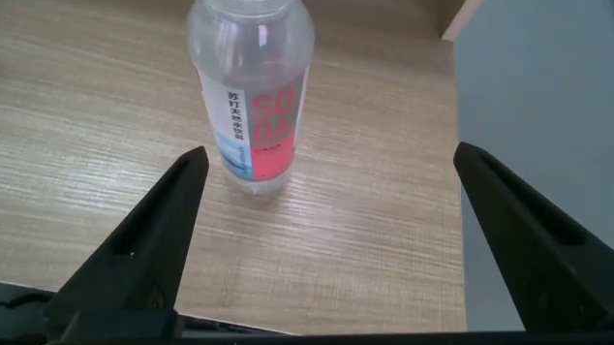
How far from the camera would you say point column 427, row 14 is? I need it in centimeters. About 39.0 centimetres.
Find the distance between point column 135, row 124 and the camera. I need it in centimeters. About 29.4 centimetres.
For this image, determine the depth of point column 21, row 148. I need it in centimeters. About 27.0 centimetres.
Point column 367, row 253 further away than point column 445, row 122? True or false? False.
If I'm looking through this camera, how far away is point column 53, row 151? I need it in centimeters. About 27.4 centimetres.
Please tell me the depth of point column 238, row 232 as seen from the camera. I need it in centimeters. About 27.0 centimetres.
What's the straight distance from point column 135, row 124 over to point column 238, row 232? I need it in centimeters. About 14.3 centimetres.
